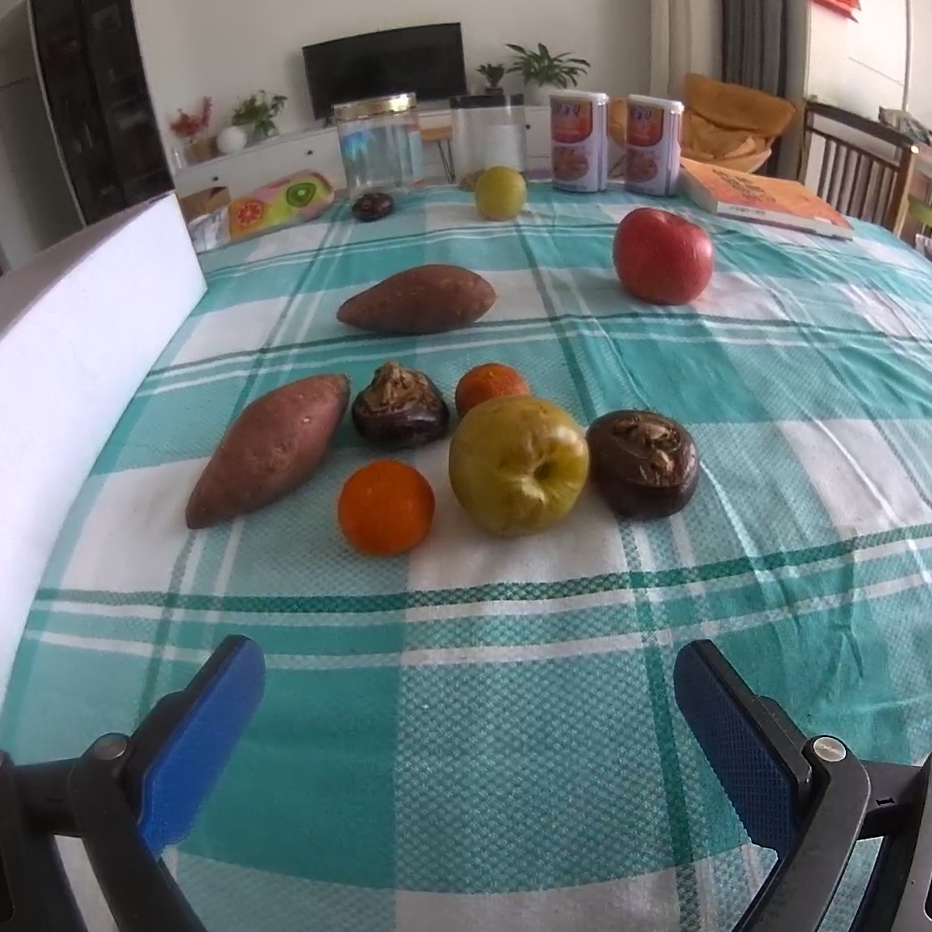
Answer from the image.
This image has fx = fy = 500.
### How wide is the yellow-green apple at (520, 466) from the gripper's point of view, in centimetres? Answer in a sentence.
A grasp on the yellow-green apple at (520, 466) requires a jaw opening of about 4.7cm.

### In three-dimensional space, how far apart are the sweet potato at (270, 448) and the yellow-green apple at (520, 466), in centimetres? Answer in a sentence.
The straight-line distance between the sweet potato at (270, 448) and the yellow-green apple at (520, 466) is 9.8cm.

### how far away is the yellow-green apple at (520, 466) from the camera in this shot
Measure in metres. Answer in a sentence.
From the viewpoint of this photo, the yellow-green apple at (520, 466) is 0.154m away.

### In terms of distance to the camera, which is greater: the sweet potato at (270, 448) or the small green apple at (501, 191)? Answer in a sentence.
Between the sweet potato at (270, 448) and the small green apple at (501, 191), the object deeper in the scene is the small green apple.

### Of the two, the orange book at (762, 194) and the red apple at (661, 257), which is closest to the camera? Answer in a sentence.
Of the orange book at (762, 194) and the red apple at (661, 257), the one in front from the camera's view is the red apple.

